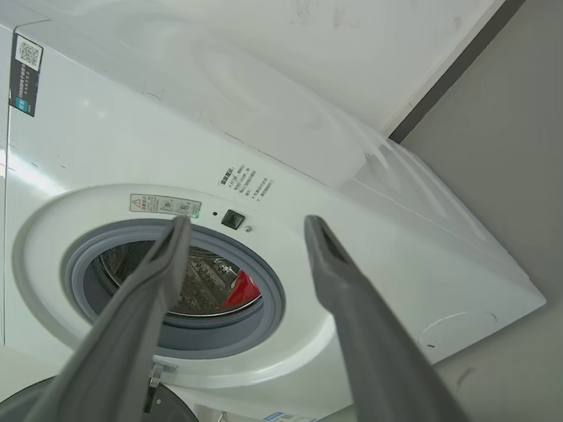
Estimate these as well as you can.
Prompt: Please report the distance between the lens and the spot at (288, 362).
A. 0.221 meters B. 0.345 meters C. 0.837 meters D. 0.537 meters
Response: D

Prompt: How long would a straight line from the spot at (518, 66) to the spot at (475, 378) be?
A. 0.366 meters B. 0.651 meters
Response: B

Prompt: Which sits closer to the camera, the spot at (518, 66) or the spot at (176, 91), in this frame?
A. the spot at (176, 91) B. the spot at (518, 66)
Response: A

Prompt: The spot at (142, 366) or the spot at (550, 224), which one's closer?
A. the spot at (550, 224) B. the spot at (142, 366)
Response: B

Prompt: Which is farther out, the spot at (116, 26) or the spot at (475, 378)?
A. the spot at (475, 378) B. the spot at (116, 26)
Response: A

